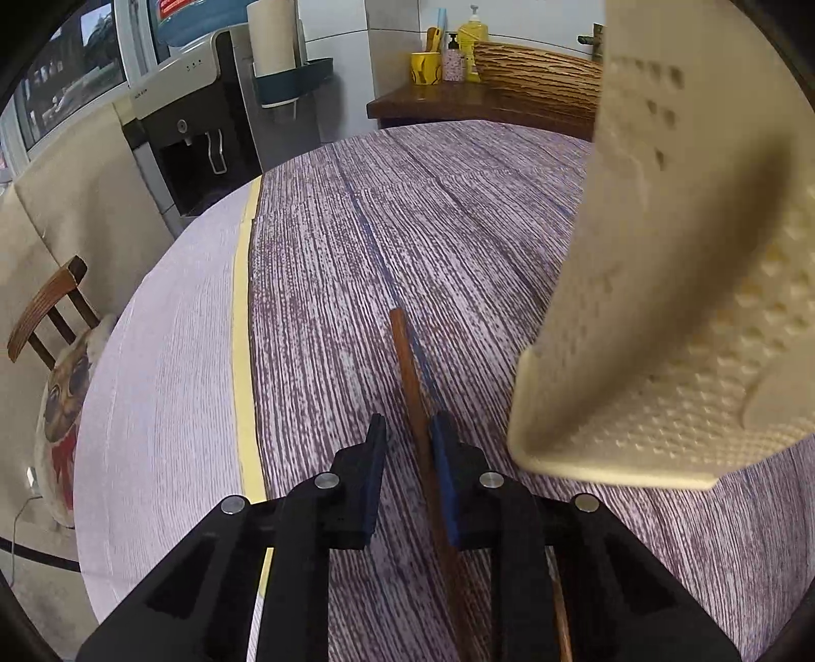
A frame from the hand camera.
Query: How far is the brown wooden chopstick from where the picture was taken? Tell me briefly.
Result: It's roughly 9.8 centimetres from the lens.
